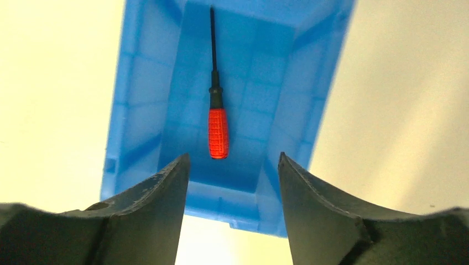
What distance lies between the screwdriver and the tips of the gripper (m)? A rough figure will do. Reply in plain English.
roughly 0.12 metres
